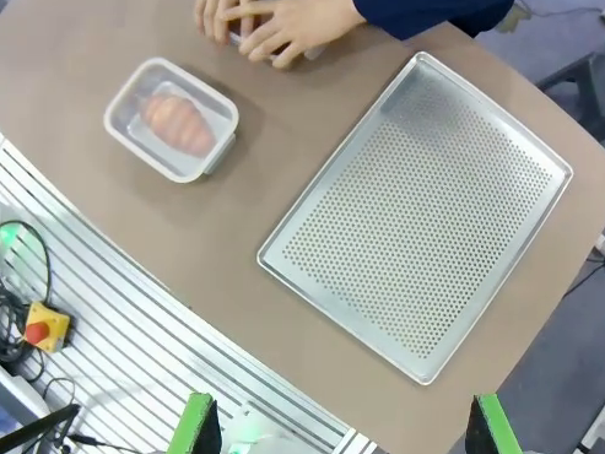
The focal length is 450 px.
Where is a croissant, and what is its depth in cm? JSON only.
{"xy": [173, 117], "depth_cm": 57.3}
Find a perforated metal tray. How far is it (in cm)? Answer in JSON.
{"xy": [405, 234], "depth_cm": 62.4}
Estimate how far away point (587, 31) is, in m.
1.521
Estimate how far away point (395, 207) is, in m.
0.624
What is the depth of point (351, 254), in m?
0.623
